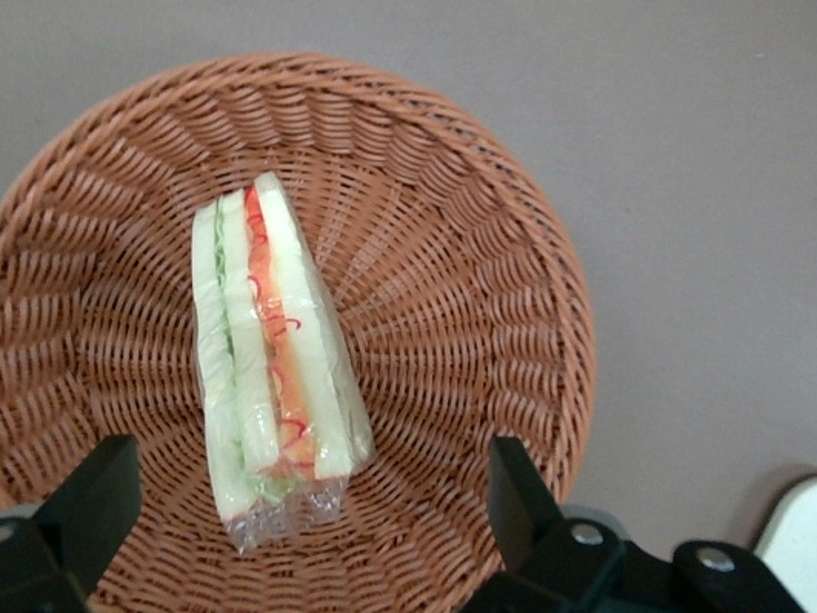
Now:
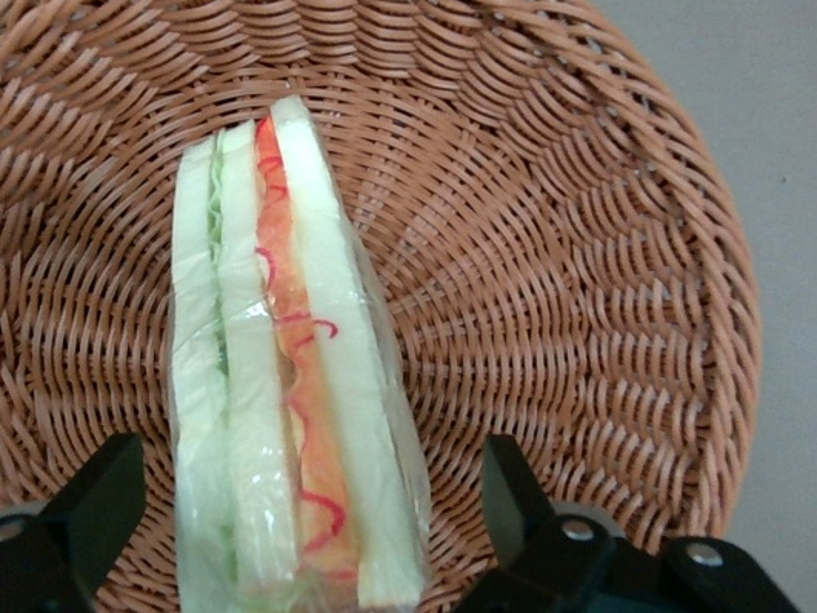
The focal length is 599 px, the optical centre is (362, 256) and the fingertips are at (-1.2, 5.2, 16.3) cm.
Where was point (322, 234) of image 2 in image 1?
[290, 265]
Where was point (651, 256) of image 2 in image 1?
[521, 270]
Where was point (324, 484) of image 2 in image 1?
[293, 412]
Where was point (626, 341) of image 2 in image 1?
[514, 331]
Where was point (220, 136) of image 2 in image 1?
[220, 201]
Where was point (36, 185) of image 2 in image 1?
[91, 239]
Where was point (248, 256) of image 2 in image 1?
[243, 281]
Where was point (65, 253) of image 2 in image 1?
[111, 287]
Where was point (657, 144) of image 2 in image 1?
[509, 196]
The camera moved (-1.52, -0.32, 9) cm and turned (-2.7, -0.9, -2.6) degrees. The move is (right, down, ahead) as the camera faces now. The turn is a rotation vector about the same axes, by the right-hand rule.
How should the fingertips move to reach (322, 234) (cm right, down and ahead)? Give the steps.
Same point in image 1: (290, 265)
Lens distortion: small
With the camera's turn undone = (290, 265) rotated by (2.7, 0.9, 2.6) degrees = (300, 234)
Disparity in x = 300 - 322 = -22 px
Pixels from centre = 300 - 362 = -62 px
Depth = (focal length * move right - pixels from centre * move ahead) / disparity = (599 * (-1.52) - (-62) * 9) / (-22) = (-910.48 - (-558)) / (-22) = -352.48 / (-22) = 16.0 cm
Right of the camera = (x - centre x) * depth / focal length = (322 - 362) * 16.0 / 599 = -1.1 cm
Down from the camera = (y - centre y) * depth / focal length = (234 - 256) * 16.0 / 599 = -0.6 cm
Offset = (right, down, depth) - fingertips = (-1.1, -0.6, 16.0) - (-1.2, 5.2, 16.3) = (0.1, -5.8, -0.3) cm
If I closed now, would that point be between the fingertips? no
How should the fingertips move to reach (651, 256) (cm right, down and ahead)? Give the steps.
Same point in image 1: (521, 270)
Lens distortion: small
With the camera's turn undone = (521, 270) rotated by (2.7, 0.9, 2.6) degrees = (531, 249)
Disparity in x = 531 - 651 = -120 px
Pixels from centre = 531 - 362 = 169 px
Depth = (focal length * move right - pixels from centre * move ahead) / disparity = (599 * (-1.52) - 169 * 9) / (-120) = (-910.48 - 1521) / (-120) = -2431.48 / (-120) = 20.3 cm
Right of the camera = (x - centre x) * depth / focal length = (651 - 362) * 20.3 / 599 = 9.8 cm
Down from the camera = (y - centre y) * depth / focal length = (256 - 256) * 20.3 / 599 = 0.0 cm
Offset = (right, down, depth) - fingertips = (9.8, 0.0, 20.3) - (-1.2, 5.2, 16.3) = (11.0, -5.2, 4.0) cm
If I closed now, would that point be between the fingertips? no
